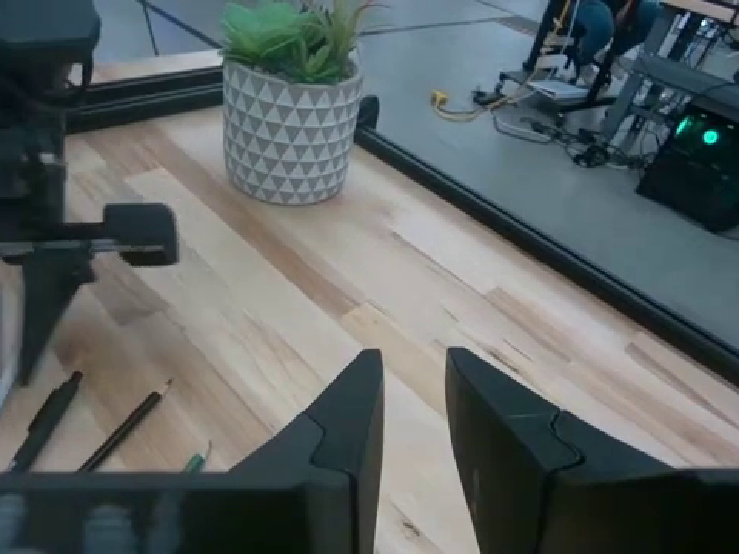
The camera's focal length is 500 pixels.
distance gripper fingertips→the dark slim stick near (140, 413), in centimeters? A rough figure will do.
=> 26 centimeters, roughly.
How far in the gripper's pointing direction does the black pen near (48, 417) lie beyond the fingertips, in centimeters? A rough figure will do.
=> Approximately 15 centimeters.
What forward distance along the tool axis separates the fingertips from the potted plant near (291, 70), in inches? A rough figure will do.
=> 15 inches or so.
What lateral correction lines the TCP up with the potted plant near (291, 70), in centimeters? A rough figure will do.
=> For the potted plant near (291, 70): 8 centimeters to the left.
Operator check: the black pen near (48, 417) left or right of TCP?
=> Should be left.
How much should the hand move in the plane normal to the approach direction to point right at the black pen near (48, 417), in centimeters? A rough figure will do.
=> The alignment correction needed for the black pen near (48, 417) in the end effector's frame is 20 centimeters to the left and 13 centimeters down.
